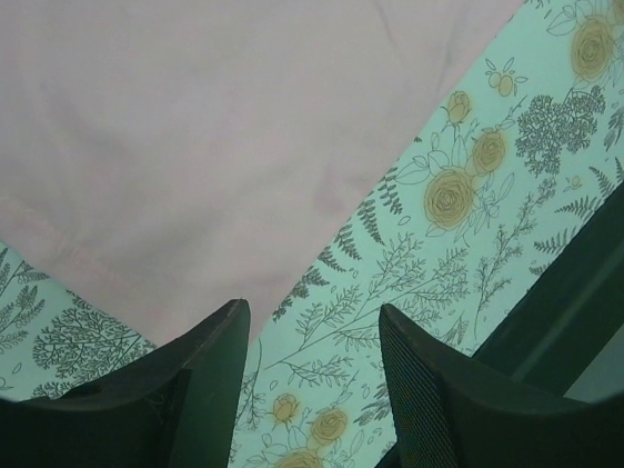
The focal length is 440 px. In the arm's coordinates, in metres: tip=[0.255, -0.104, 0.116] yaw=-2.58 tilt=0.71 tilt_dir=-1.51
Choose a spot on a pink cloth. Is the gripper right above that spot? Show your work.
Pink cloth: at (175, 142)
Where the gripper would land: (241, 243)
Error right in the image ≈ -0.031 m
Error up in the image ≈ 0.054 m
Image right, in the arm's axes = (cos(yaw), sin(yaw)) = (cos(-2.58), sin(-2.58)) = (-0.846, -0.533)
Image up, in the arm's axes = (-sin(yaw), cos(yaw)) = (0.533, -0.846)
Move = error right · image right + error up · image up = -0.031 · (-0.846, -0.533) + 0.054 · (0.533, -0.846) = (0.055, -0.029) m
Target = tip + move = (0.255, -0.104) + (0.055, -0.029) = (0.310, -0.133) m
Length of the move = √(0.055² + (-0.029)²) = 0.062 m
Lined up (within 0.02 m)? 0.062 ≥ 0.02, so no
